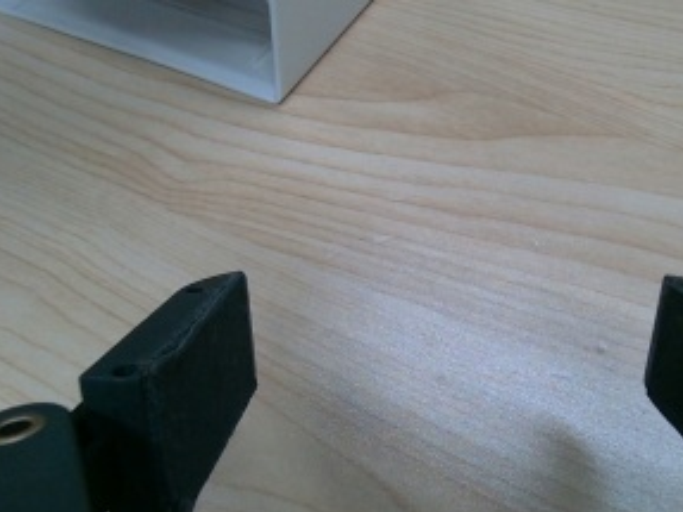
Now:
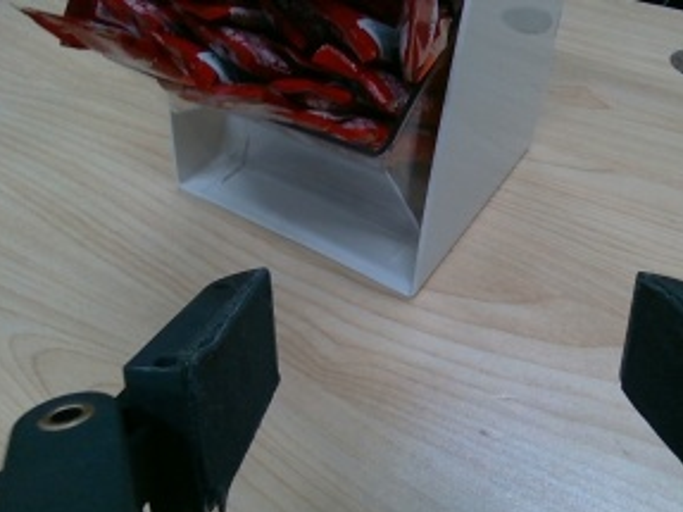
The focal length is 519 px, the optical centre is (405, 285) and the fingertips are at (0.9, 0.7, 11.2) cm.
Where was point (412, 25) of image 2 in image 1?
out of view
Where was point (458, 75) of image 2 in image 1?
out of view
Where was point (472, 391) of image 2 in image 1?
[351, 196]
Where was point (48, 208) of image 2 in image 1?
out of view
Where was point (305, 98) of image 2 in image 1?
out of view
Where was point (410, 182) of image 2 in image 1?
out of view
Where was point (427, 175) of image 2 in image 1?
out of view
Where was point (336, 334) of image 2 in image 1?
[185, 150]
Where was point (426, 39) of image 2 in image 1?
out of view
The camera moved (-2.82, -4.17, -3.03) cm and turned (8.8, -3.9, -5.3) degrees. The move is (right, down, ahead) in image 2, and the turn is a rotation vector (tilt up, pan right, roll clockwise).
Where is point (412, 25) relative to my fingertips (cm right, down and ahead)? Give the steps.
In image 1: out of view, so can't triangulate
Depth ≈ 13.9 cm
Right of the camera = (x - centre x) · depth / focal length = (412 - 405) · 13.9 / 519 = 0.2 cm
Down from the camera = (y - centre y) · depth / focal length = (25 - 285) · 13.9 / 519 = -7.0 cm
From the fingertips = (right, down, depth) - fingertips = (0.2, -7.0, 13.9) - (0.9, 0.7, 11.2) = (-0.7, -7.7, 2.7) cm
Between the fingers? no
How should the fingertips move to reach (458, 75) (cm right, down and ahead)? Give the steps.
In image 1: out of view, so can't triangulate
Depth ≈ 15.9 cm
Right of the camera = (x - centre x) · depth / focal length = (458 - 405) · 15.9 / 519 = 1.6 cm
Down from the camera = (y - centre y) · depth / focal length = (75 - 285) · 15.9 / 519 = -6.4 cm
From the fingertips = (right, down, depth) - fingertips = (1.6, -6.4, 15.9) - (0.9, 0.7, 11.2) = (0.7, -7.1, 4.7) cm
Between the fingers? no
